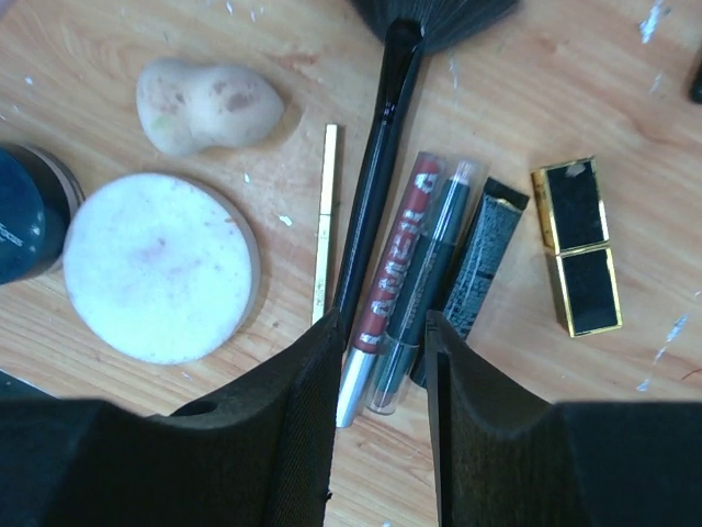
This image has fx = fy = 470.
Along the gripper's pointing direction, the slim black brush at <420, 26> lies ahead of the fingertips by 12.0 centimetres.
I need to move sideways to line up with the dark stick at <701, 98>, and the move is 13.2 centimetres to the right.
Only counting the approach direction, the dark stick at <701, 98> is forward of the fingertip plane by 10.0 centimetres.
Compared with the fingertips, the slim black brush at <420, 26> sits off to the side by 1.2 centimetres to the right.
